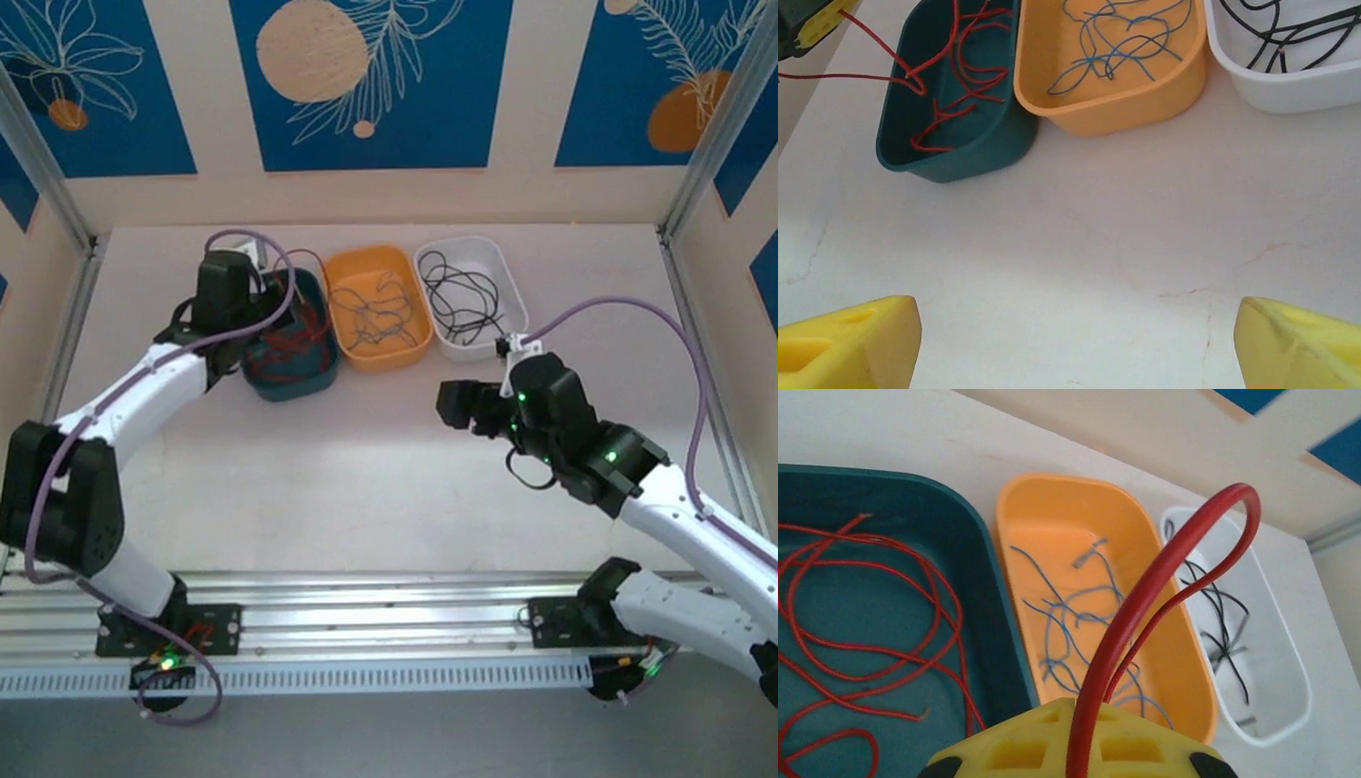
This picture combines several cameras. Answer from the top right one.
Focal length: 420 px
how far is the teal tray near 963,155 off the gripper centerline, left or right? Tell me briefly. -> Close to 3.9 in left.
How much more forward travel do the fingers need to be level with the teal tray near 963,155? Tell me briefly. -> The teal tray near 963,155: 10.2 in.
